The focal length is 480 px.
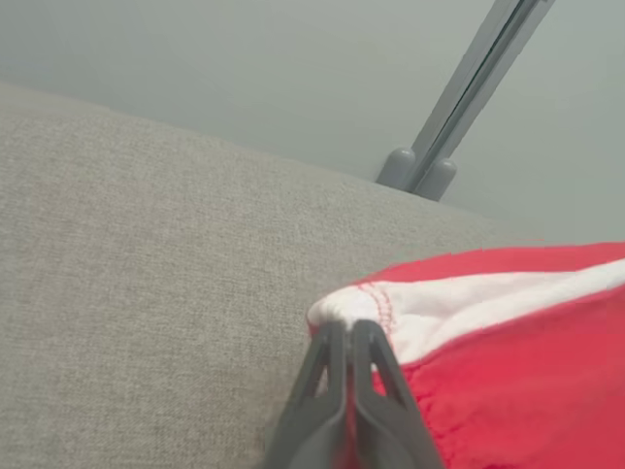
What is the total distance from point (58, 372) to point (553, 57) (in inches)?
26.56

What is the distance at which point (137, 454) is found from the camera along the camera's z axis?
0.459 feet

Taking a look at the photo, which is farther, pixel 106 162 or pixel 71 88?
pixel 71 88

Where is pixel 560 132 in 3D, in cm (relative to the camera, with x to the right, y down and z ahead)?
(36.8, -15.2, 69.4)

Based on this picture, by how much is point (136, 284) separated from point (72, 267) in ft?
0.078

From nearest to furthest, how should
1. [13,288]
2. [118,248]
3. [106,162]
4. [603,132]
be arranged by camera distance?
[13,288]
[118,248]
[106,162]
[603,132]

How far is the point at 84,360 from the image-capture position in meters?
0.158

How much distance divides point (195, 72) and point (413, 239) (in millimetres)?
408

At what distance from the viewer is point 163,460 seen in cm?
14.1

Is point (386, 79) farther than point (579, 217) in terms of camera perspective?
No

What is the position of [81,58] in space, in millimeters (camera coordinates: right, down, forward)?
(-255, -193, 574)

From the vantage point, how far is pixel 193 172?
0.269 metres

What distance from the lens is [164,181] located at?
9.94 inches

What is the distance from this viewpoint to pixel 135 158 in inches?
10.22

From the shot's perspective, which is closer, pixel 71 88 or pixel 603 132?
pixel 71 88

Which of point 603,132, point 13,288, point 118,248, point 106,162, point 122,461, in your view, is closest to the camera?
point 122,461

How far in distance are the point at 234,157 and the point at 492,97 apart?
19.00 inches

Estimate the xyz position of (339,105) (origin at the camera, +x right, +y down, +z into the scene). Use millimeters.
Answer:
(36, -165, 639)

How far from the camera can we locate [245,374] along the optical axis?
0.568 feet

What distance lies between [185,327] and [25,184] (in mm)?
100

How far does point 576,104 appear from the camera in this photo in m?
0.664

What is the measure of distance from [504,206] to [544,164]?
91 millimetres

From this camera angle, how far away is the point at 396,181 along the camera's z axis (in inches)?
28.10
